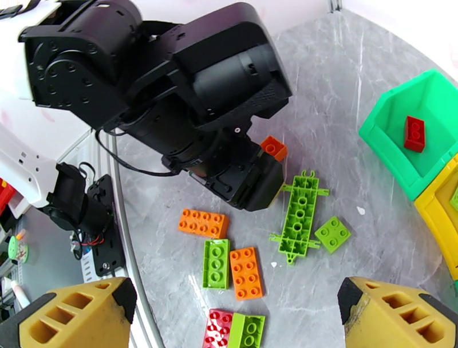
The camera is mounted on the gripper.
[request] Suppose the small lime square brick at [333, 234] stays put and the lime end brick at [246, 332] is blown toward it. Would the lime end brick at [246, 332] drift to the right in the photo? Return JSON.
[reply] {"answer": "yes"}
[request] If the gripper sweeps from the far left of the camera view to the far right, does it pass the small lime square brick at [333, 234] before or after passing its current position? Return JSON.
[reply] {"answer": "after"}
